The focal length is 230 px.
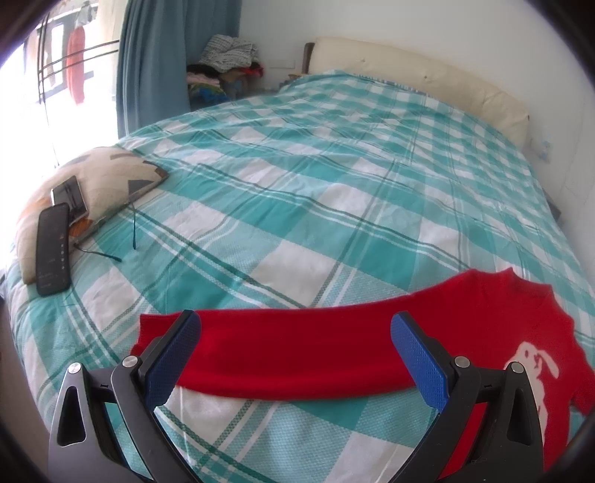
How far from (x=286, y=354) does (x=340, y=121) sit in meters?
0.85

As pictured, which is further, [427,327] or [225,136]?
[225,136]

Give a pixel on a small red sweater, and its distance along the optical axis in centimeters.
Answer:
[483,327], 19.8 centimeters

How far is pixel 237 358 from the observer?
186mm

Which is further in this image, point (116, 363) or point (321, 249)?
point (321, 249)

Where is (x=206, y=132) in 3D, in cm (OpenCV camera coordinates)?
(-25.1, -32.6, 56.6)

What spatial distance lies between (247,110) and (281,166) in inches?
22.42

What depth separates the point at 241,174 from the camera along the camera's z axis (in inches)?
16.35

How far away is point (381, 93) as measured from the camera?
3.416ft

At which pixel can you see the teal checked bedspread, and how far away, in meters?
(297,185), 0.389 meters

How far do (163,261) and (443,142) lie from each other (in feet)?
3.75

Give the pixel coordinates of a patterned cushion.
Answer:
(97, 185)

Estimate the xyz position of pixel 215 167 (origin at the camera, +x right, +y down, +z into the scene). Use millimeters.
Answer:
(-160, -162, 431)

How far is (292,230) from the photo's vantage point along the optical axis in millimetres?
309

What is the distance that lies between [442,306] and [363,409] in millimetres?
153

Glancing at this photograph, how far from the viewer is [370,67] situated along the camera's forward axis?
1081 millimetres

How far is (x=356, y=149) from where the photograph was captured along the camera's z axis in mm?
563

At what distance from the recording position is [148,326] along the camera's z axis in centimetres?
19.4

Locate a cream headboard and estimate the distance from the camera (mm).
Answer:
(427, 77), 946 mm

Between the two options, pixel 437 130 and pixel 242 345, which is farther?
pixel 437 130

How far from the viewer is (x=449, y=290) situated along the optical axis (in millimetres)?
240
